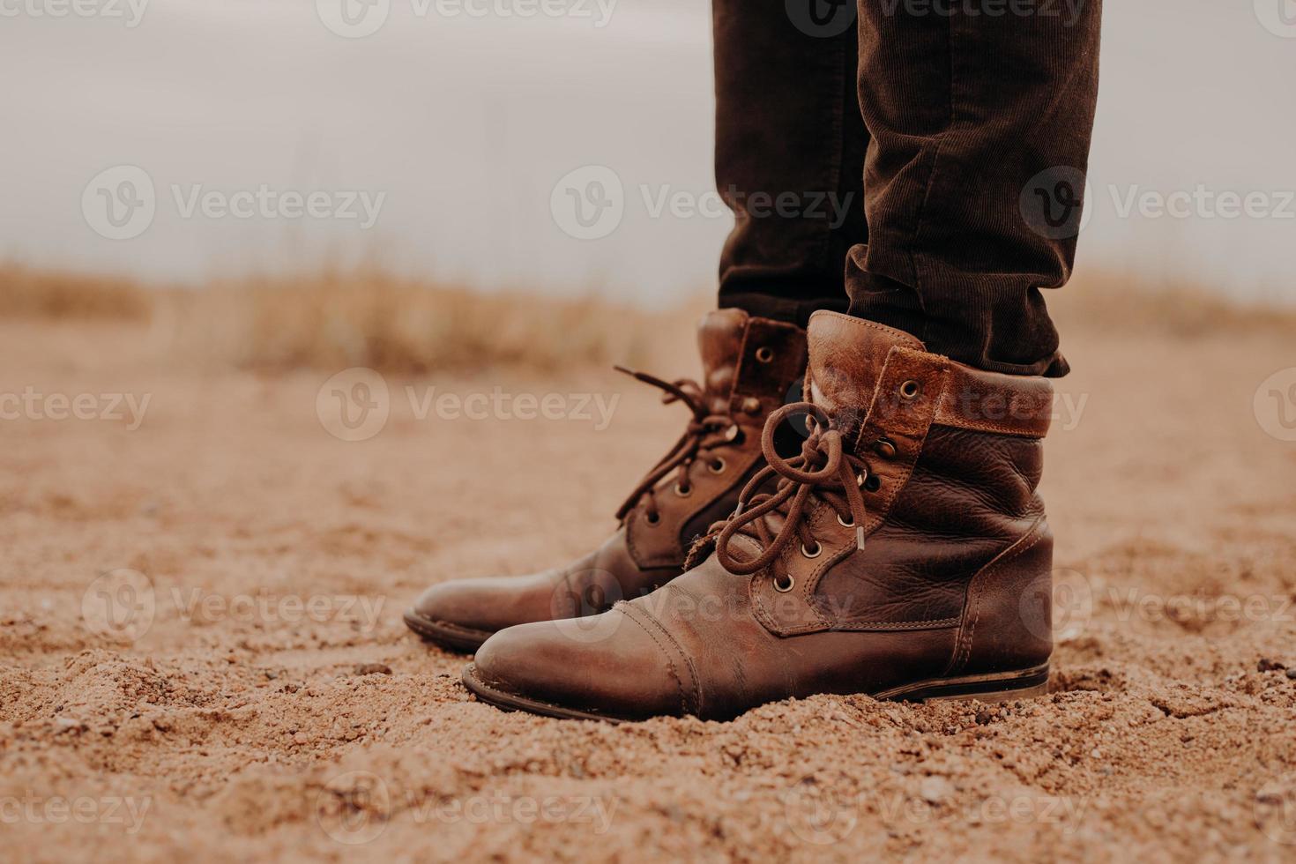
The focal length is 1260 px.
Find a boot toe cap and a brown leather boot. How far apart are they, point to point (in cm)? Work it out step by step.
Boot toe cap: at (579, 668), depth ≈ 62.4 cm
Brown leather boot: at (837, 561), depth ≈ 65.5 cm
Gap across the image ≈ 14.2 cm
Depth gap = 65.5 - 62.4 = 3.1 cm
Straight-line distance = √(gap across the image² + depth gap²) = √(14.2² + 3.1²) = 14.5 cm
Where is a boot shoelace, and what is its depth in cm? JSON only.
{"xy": [794, 494], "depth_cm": 66.6}
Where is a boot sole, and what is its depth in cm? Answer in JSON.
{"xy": [893, 695], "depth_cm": 65.8}
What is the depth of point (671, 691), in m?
0.625
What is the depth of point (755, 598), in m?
0.651
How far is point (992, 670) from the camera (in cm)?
67.4
